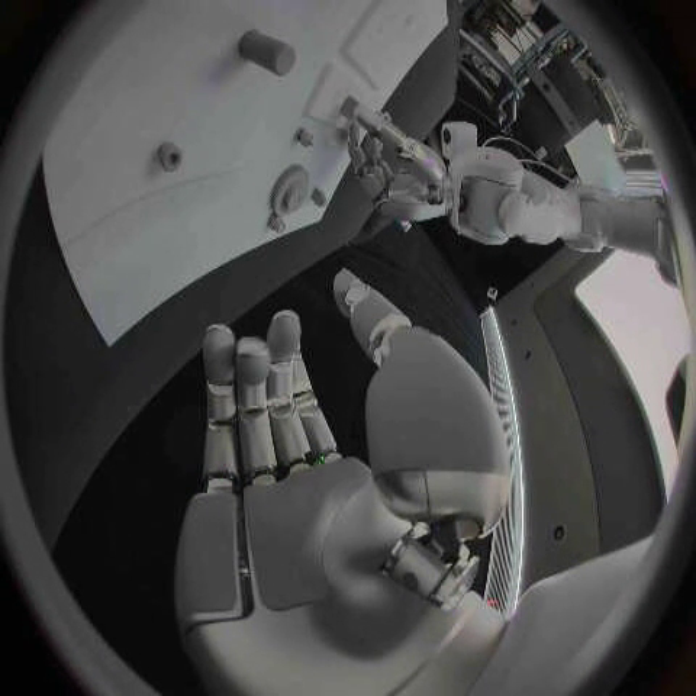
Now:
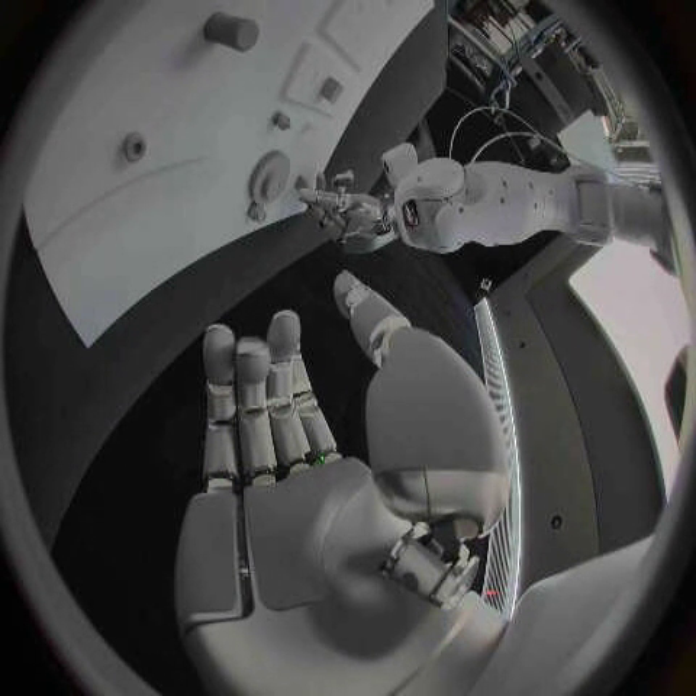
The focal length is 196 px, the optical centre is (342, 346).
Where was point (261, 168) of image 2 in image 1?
[283, 182]
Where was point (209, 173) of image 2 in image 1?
[236, 185]
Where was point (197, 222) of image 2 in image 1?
[222, 231]
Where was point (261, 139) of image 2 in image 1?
[284, 155]
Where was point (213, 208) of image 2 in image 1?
[237, 218]
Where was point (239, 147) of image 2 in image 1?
[265, 161]
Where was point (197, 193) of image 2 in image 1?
[224, 204]
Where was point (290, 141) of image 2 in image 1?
[310, 156]
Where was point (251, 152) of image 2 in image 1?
[275, 167]
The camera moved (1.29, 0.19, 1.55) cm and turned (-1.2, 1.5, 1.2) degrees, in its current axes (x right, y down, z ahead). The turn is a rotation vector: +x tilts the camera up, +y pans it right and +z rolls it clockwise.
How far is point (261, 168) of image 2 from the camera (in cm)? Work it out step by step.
Same point in image 1: (283, 182)
Lens distortion: too large to triangulate
Estimated depth ≈ 17.4 cm
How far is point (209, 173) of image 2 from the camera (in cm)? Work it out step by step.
Same point in image 1: (236, 185)
Lens distortion: too large to triangulate
Estimated depth ≈ 13.0 cm
